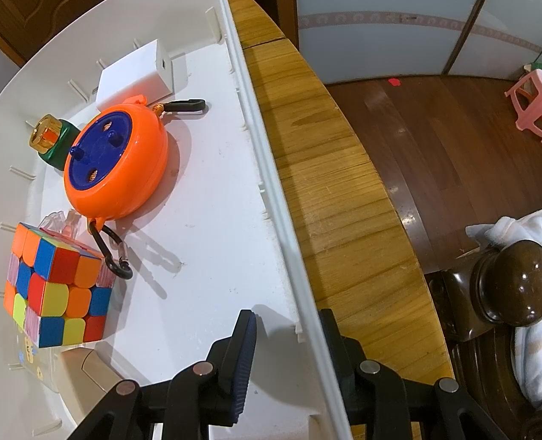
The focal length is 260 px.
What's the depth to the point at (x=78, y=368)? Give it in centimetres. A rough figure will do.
I'd say 10 centimetres.
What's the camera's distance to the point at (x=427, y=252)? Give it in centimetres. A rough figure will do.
I'd estimate 73 centimetres.
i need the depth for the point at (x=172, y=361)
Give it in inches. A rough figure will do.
5 inches from the camera.
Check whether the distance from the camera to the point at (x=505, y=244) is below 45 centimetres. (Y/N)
Y
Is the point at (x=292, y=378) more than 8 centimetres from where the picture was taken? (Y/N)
Y
